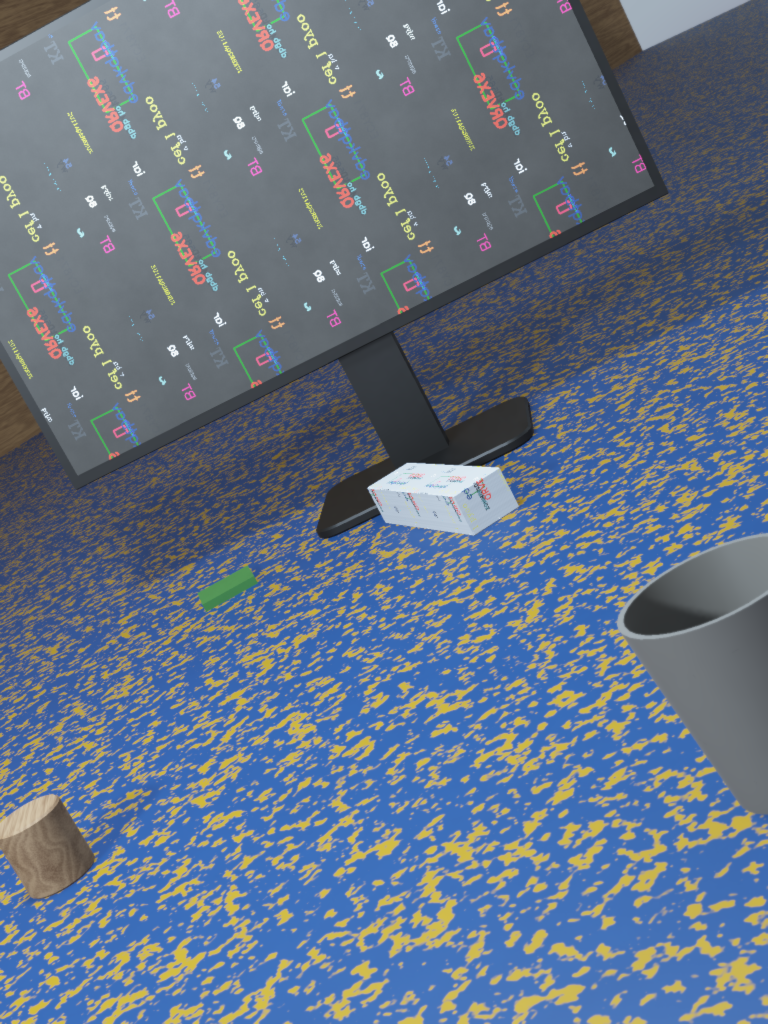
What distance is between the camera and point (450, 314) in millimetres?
2442

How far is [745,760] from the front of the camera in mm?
709

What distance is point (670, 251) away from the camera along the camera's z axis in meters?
2.050

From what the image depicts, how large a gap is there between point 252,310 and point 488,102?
0.934ft

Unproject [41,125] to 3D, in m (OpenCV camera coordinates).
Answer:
(-0.309, -0.349, 1.541)

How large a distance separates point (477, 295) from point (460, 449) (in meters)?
0.940

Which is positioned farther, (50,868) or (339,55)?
(339,55)

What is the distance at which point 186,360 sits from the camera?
159.4cm

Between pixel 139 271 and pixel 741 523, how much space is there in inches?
28.15

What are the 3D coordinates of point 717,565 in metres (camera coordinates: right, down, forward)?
(0.148, 0.024, 0.756)

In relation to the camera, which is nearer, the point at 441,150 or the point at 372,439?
the point at 441,150

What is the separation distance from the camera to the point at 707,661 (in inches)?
27.09

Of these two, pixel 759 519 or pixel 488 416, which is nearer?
pixel 759 519

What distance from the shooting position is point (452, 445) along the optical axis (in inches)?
63.50

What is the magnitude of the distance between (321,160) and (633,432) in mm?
393

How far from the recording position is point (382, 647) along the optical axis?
118.7 cm

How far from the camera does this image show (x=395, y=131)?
5.012 ft
